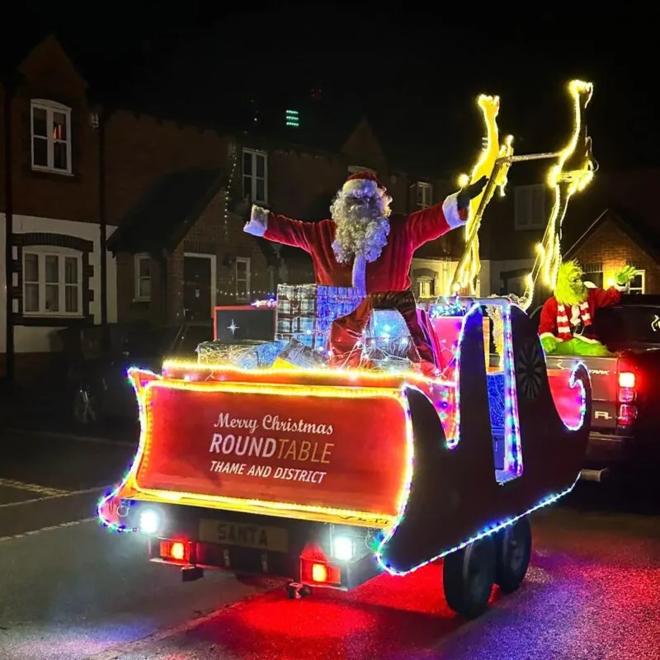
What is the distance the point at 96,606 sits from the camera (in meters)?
5.28

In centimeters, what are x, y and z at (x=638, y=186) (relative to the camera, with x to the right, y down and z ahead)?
(925, -432, 2592)

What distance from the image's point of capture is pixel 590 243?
81.4ft

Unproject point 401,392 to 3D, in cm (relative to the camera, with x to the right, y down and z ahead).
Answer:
(34, 30, 410)

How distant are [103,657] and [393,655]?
1.50 m

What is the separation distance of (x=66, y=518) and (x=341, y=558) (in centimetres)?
422

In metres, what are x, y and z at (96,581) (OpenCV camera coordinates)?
(-1.57, 1.68, 5.79)

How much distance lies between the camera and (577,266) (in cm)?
902

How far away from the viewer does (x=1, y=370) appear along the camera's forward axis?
706 inches

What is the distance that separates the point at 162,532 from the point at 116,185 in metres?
16.7

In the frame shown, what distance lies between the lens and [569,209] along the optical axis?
87.9 ft

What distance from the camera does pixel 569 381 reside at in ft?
19.8

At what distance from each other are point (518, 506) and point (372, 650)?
1231 millimetres

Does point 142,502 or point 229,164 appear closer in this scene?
point 142,502

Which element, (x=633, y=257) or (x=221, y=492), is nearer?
(x=221, y=492)

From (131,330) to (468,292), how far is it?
817cm

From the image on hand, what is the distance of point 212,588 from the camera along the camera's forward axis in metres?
5.66

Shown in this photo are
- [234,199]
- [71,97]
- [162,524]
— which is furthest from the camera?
[71,97]

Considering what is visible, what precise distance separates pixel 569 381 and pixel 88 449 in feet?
24.2

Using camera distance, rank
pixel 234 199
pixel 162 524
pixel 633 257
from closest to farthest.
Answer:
pixel 162 524 < pixel 234 199 < pixel 633 257

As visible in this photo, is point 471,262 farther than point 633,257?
No

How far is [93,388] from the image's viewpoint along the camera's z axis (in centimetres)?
1348

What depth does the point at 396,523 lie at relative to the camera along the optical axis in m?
3.96
